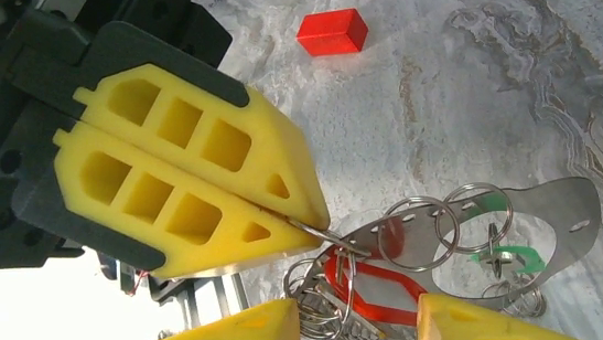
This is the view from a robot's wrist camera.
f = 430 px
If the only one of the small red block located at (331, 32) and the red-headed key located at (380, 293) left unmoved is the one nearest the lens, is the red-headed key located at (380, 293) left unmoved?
Yes.
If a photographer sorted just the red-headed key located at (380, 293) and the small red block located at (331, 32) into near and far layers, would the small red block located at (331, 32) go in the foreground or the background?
The background.
